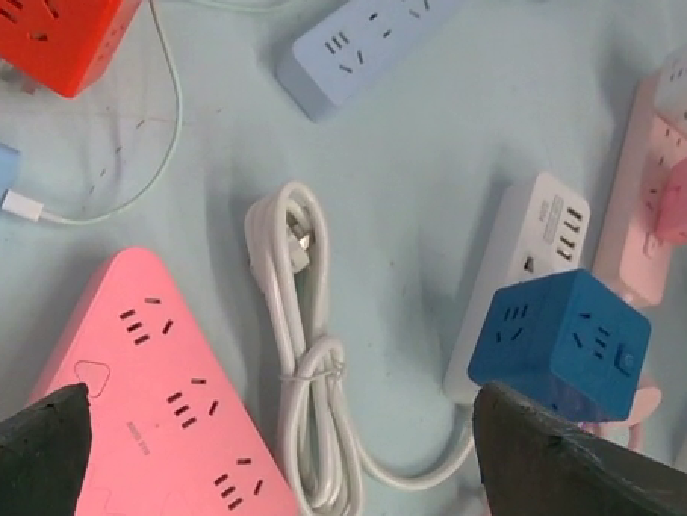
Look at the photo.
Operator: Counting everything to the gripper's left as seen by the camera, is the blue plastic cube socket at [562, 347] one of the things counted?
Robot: no
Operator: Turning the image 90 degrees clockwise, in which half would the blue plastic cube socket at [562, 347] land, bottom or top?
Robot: bottom
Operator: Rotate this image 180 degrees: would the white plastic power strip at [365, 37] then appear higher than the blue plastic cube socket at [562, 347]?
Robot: no
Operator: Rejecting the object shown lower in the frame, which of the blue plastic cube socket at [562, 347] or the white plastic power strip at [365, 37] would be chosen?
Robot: the white plastic power strip
